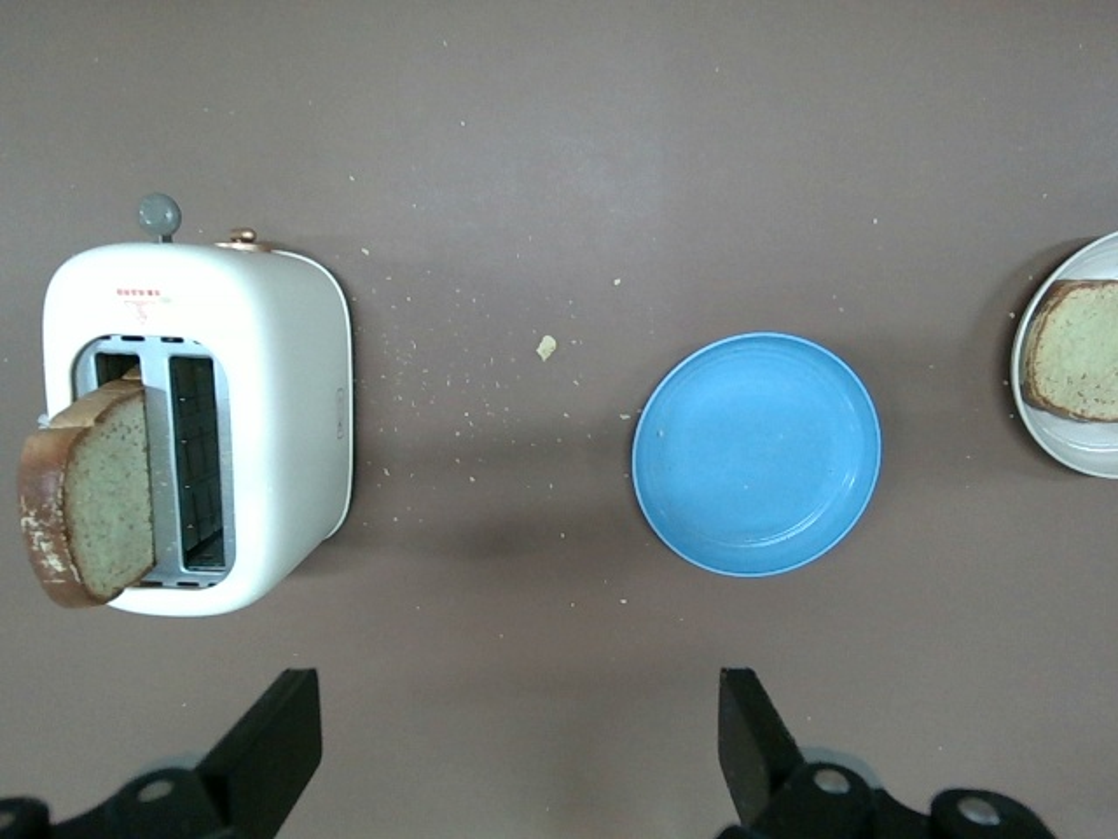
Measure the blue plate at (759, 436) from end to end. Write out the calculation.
Actual span ~ 19.8 cm
Edges: (668, 544), (846, 366)
Span in pixels = sqrt((846 - 668)**2 + (544 - 366)**2) = 252 px
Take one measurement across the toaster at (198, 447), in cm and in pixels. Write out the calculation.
Actual span ~ 21.6 cm
Edges: (198, 245), (198, 614)
Span in pixels = 614 - 245 = 369 px
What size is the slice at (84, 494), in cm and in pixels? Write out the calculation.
Actual span ~ 10.4 cm
Edges: (78, 401), (92, 603)
Span in pixels = sqrt((92 - 78)**2 + (603 - 401)**2) = 202 px
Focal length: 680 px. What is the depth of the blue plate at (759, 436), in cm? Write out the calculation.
Depth = focal length * actual span / span in pixels = 680 * 19.8 / 252 = 53.4 cm
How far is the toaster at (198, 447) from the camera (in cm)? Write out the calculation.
Depth = focal length * actual span / span in pixels = 680 * 21.6 / 369 = 39.8 cm
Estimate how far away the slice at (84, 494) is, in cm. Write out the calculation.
Depth = focal length * actual span / span in pixels = 680 * 10.4 / 202 = 35.0 cm
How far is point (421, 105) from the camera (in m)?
0.503
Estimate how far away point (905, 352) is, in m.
0.545
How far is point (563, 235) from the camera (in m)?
0.523
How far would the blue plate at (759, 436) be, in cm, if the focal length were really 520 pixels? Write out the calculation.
Depth = focal length * actual span / span in pixels = 520 * 19.8 / 252 = 40.9 cm
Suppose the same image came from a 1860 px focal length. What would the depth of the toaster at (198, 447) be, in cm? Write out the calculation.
Depth = focal length * actual span / span in pixels = 1860 * 21.6 / 369 = 108.9 cm
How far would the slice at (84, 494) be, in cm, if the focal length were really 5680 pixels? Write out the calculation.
Depth = focal length * actual span / span in pixels = 5680 * 10.4 / 202 = 292.4 cm
